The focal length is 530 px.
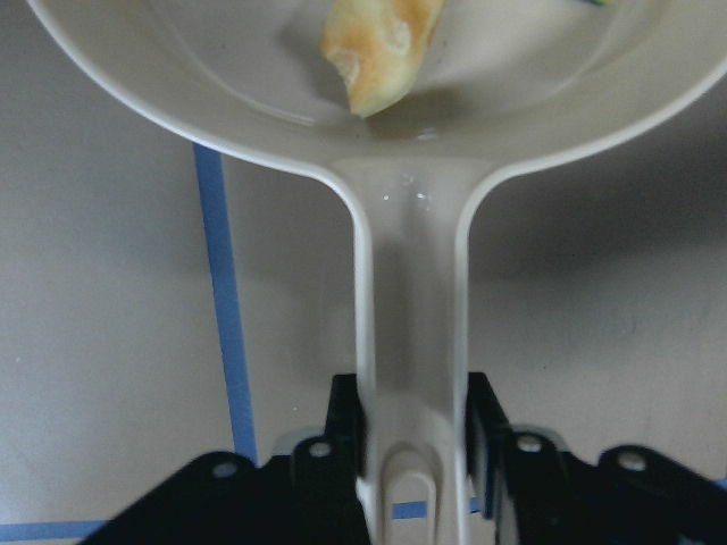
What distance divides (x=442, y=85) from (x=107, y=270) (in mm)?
151

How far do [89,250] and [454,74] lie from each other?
0.158 metres

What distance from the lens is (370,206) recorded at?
14.9cm

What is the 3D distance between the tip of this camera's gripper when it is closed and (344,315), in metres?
0.074

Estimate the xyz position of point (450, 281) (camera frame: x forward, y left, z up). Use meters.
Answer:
(0.147, -0.021, -0.003)

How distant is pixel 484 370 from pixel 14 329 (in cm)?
20.2

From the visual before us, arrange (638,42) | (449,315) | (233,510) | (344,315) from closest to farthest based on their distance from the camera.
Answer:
(233,510) < (449,315) < (638,42) < (344,315)

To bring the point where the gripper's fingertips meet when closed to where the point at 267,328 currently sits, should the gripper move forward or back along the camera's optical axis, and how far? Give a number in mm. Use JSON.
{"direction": "forward", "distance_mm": 68}

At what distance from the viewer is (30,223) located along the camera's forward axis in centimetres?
20.8

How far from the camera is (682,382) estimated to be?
0.807ft

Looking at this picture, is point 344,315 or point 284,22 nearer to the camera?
point 284,22

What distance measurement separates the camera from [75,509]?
249 millimetres

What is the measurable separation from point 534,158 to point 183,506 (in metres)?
0.120

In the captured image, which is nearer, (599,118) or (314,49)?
(599,118)

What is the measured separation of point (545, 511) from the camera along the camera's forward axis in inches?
3.20

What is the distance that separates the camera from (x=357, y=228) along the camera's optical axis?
14.6cm

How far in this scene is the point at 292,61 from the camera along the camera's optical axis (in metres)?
0.190

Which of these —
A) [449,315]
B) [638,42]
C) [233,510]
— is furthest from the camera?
[638,42]

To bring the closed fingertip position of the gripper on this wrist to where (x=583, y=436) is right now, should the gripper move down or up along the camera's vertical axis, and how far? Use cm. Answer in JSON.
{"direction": "down", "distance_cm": 4.0}

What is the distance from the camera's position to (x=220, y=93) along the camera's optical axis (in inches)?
7.35

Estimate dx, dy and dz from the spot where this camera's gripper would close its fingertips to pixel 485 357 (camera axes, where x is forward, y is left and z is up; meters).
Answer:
(0.078, -0.039, 0.000)

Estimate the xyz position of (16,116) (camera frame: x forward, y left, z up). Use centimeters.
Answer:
(19.6, 13.2, 5.7)

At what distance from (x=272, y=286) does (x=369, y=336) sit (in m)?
0.086

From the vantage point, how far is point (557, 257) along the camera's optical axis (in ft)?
0.736

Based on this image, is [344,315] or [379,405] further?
[344,315]

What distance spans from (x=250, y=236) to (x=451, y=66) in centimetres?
10.1

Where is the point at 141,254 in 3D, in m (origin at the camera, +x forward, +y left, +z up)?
(0.214, 0.093, 0.007)
